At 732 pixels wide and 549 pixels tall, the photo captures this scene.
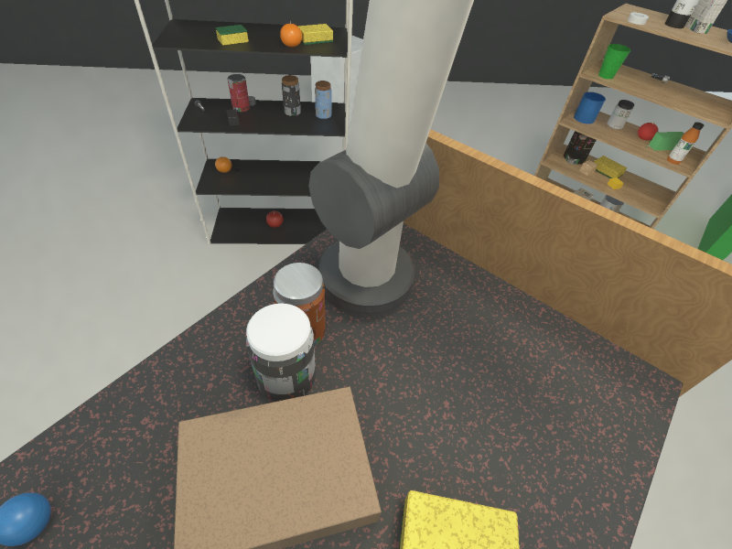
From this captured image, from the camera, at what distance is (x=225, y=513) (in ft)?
1.247

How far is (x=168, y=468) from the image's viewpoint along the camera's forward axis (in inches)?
17.36

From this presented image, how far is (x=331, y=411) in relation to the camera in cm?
45.0

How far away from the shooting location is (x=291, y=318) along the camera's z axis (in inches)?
17.48

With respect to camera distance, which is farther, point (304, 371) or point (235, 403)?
point (235, 403)

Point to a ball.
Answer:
(23,518)

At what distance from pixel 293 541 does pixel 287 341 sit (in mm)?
183

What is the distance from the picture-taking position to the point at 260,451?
0.418 metres

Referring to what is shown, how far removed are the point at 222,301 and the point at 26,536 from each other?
1378 mm

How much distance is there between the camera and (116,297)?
1.692 metres

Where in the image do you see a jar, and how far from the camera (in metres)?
(282, 351), 0.417 metres

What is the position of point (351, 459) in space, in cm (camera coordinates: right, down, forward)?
(-1.4, 18.6, 41.8)

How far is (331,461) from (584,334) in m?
0.399

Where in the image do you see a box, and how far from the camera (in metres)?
(273,475), 0.404 metres

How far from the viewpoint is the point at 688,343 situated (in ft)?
1.687

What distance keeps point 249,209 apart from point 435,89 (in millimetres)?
1849

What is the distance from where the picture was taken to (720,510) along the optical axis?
51.19 inches

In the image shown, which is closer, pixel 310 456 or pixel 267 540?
pixel 267 540

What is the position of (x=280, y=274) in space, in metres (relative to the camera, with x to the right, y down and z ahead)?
(-0.100, -0.001, 0.487)

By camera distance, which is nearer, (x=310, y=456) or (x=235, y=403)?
(x=310, y=456)
